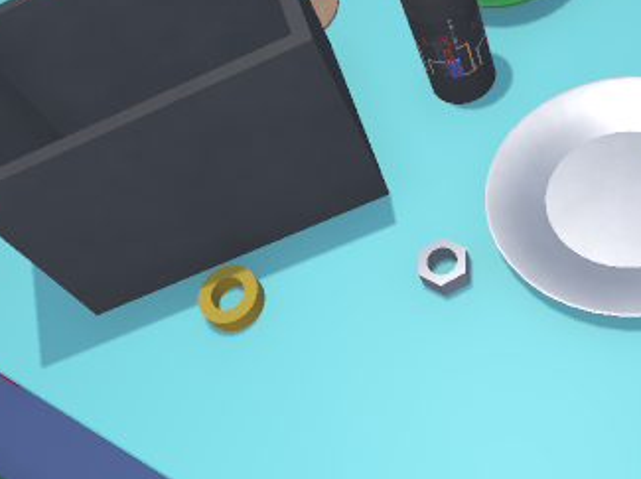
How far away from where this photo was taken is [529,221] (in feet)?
2.552

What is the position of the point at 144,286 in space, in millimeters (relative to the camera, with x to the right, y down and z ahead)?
(-164, 44, 862)

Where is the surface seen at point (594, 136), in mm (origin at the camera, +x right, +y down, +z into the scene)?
(230, -88, 802)

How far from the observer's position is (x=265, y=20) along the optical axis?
34.82 inches

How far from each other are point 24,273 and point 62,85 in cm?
19.8

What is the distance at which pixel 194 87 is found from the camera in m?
0.675

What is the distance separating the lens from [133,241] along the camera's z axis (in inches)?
31.52

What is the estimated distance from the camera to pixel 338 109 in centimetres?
73.1

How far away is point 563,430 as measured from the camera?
0.702m

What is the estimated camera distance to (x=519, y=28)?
2.907 ft

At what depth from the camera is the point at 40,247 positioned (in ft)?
2.537

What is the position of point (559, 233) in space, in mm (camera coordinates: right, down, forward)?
(191, -6, 771)

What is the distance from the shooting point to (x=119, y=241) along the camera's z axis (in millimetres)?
795
